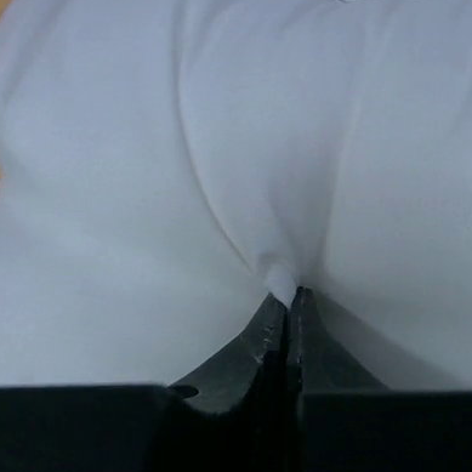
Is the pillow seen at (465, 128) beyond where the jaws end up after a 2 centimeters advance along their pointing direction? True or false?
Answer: True.
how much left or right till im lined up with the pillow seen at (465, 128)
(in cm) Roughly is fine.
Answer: right by 5
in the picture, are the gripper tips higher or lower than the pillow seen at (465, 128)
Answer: Lower.
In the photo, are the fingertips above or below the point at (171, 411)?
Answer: Above.
